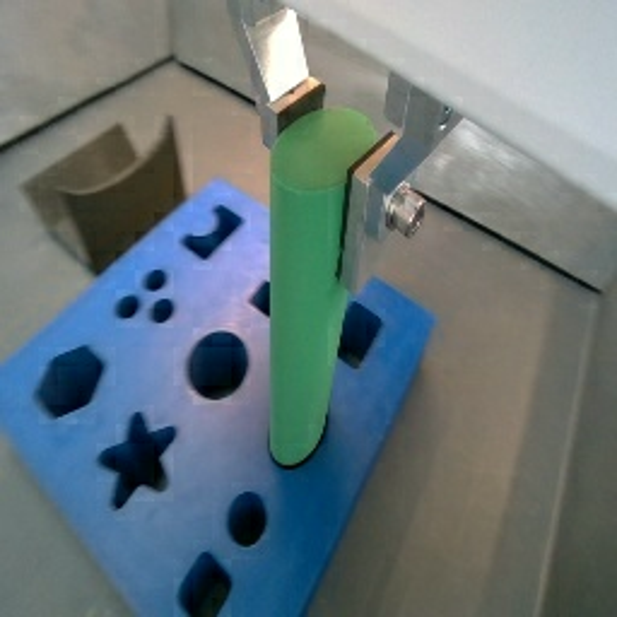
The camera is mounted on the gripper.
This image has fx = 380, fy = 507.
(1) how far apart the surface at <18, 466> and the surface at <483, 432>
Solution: It comes to 34.9 cm.
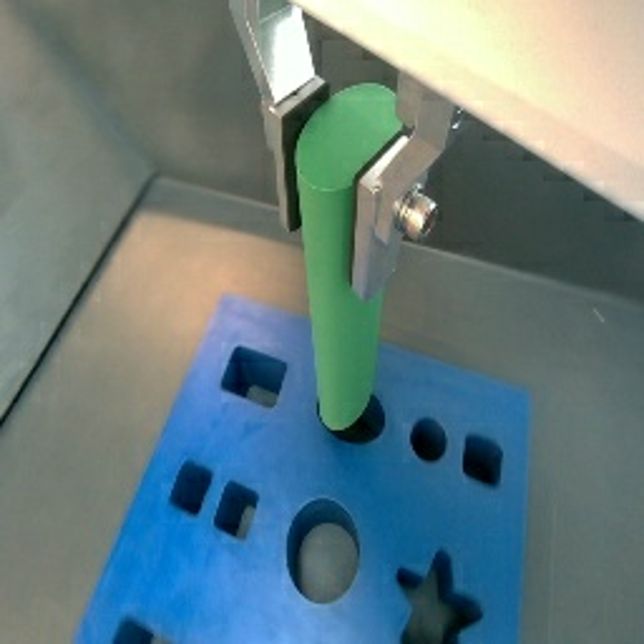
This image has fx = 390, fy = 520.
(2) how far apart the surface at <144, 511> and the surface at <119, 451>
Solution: It comes to 8.9 cm.
